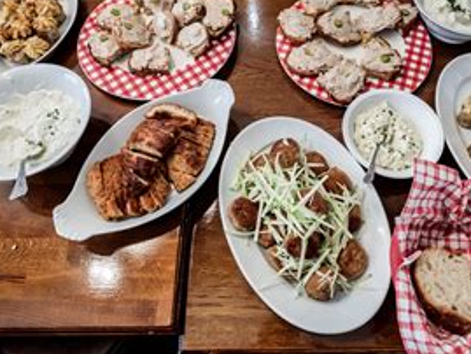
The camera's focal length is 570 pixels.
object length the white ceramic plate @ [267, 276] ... 26.9 cm
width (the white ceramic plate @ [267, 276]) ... 18.3 cm
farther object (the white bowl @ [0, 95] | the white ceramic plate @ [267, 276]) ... The white bowl
